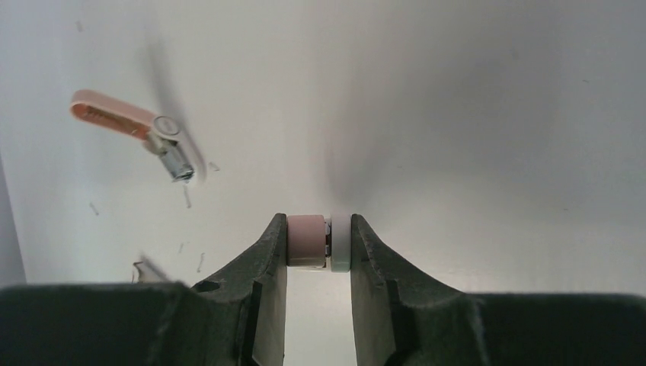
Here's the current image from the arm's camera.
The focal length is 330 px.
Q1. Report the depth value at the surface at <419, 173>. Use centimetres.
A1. 18 cm

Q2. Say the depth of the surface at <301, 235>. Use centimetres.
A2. 13 cm

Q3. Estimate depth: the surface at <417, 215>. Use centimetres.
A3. 18 cm

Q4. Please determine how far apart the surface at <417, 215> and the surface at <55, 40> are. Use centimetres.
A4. 48 cm

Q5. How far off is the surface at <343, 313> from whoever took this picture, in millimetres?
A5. 217 mm

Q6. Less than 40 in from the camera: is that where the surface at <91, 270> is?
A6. yes

